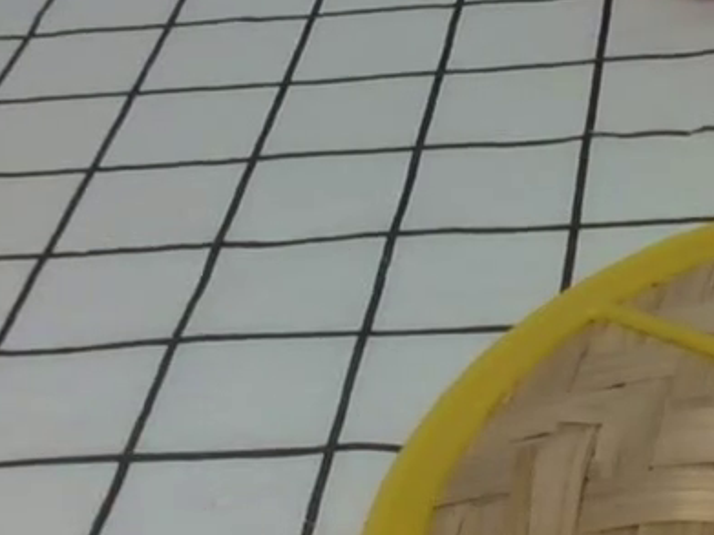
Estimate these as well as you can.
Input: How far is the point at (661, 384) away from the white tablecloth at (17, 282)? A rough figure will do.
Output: 7 inches
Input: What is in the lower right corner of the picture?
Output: It is part of a woven, basket-like item that looks like bamboo, with a yellow edge.
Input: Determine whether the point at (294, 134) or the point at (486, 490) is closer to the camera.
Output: The point at (486, 490)
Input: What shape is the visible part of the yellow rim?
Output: It is a curved arc, like part of a circle.
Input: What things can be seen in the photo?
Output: A white surface with a black grid pattern and part of a woven item with a yellow rim are in view.
